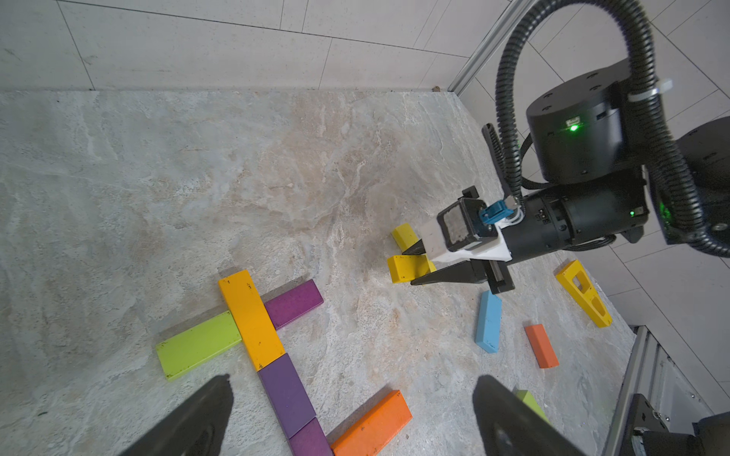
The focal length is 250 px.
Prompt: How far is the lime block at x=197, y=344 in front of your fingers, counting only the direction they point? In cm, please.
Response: around 9.5 centimeters

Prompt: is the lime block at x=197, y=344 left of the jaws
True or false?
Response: true

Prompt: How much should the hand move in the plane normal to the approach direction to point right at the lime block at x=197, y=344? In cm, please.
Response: 13.4 centimeters left, then 8.5 centimeters down

